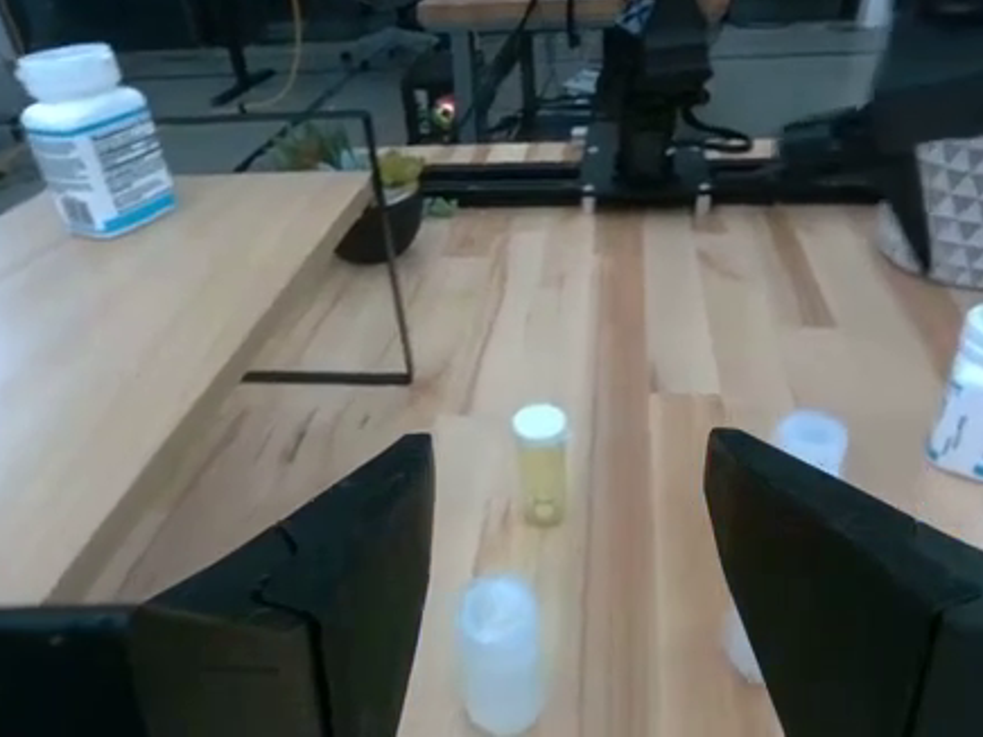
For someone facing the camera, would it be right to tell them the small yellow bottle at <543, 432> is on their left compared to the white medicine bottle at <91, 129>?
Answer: Yes.
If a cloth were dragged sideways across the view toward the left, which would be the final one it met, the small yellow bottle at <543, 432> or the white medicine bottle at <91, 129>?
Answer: The white medicine bottle.
